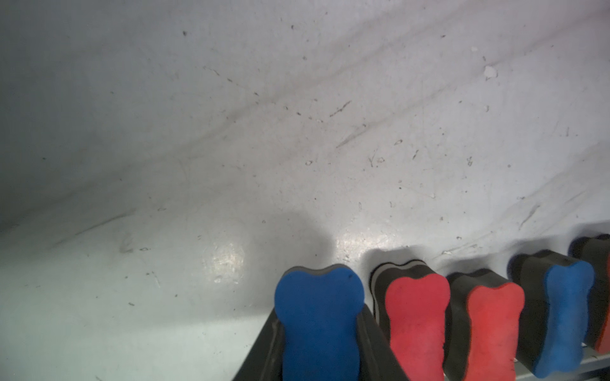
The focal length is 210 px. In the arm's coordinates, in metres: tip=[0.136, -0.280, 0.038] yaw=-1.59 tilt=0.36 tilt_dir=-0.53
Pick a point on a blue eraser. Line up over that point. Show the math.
Blue eraser: at (318, 316)
Spot straight below the gripper: (315, 312)
Gap right in the picture ≈ -0.002 m
Gap up in the picture ≈ 0.010 m
Picture right, in the arm's axes = (cos(yaw), sin(yaw)) = (cos(-1.59), sin(-1.59)) = (-0.019, -1.000)
Picture up, in the arm's axes = (-sin(yaw), cos(yaw)) = (1.000, -0.019)
Move = gap right × picture right + gap up × picture up = -0.002 × (-0.019, -1.000) + 0.010 × (1.000, -0.019) = (0.010, 0.002) m
New position = tip + move = (0.136, -0.280) + (0.010, 0.002) = (0.146, -0.278) m
Length of the move = √(0.010² + 0.002²) = 0.010 m
Lined up before moving (within 0.02 m)? 0.010 < 0.02, so yes
